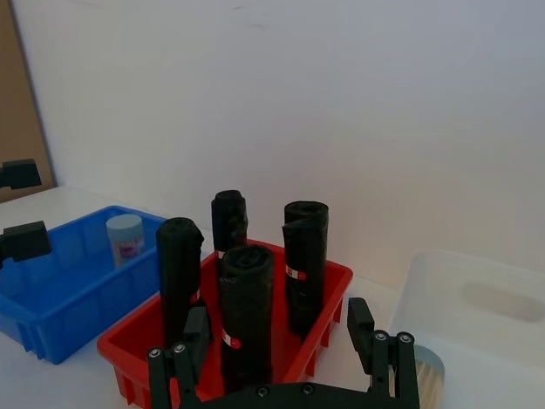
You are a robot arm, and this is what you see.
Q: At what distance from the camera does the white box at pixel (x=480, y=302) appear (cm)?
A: 37.5
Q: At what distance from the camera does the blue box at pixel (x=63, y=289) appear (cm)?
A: 48.1
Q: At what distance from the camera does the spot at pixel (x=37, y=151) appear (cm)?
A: 80.5
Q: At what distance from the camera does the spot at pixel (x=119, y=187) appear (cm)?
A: 75.3
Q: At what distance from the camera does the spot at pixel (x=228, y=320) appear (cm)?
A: 27.4
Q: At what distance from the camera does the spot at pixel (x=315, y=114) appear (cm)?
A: 48.2
